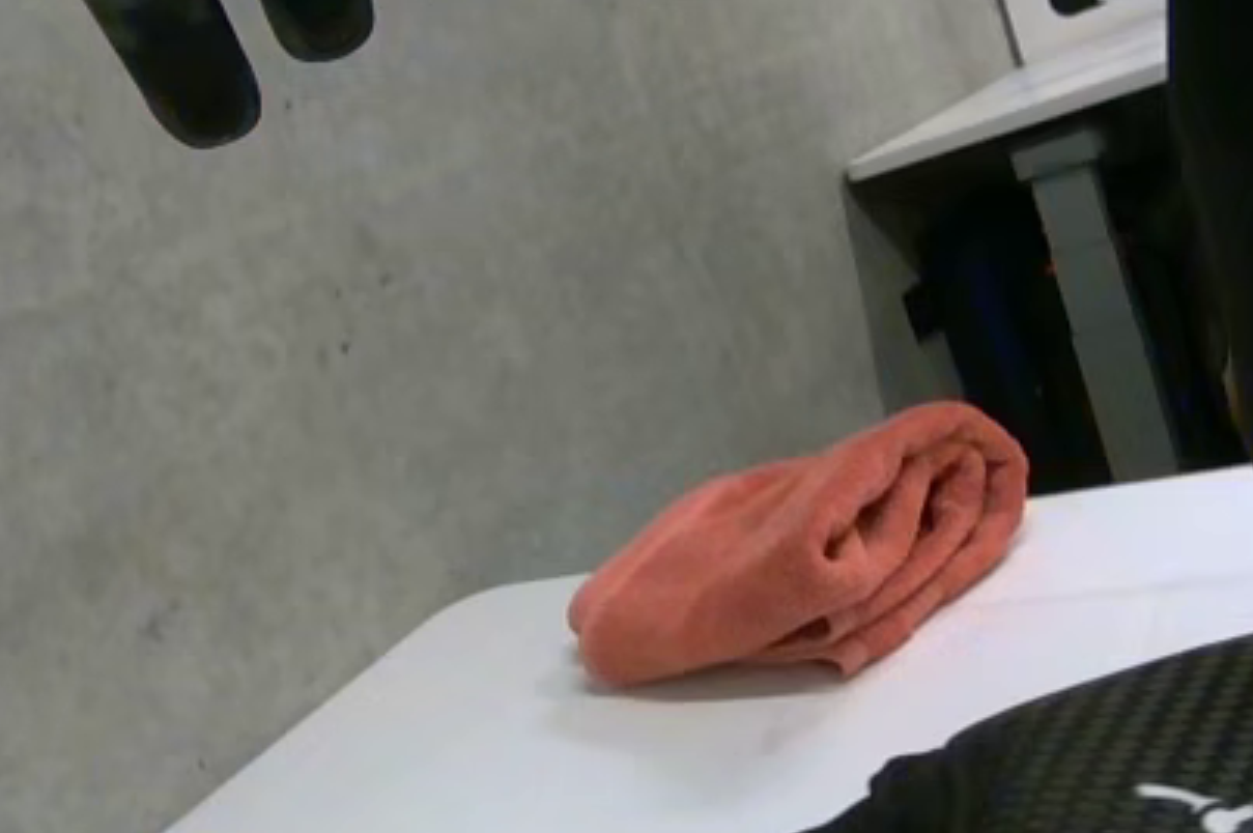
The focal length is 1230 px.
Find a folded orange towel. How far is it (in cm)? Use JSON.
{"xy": [825, 548], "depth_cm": 55.4}
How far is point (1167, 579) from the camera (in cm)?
55.2
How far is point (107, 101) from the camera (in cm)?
76.5
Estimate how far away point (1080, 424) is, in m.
1.796
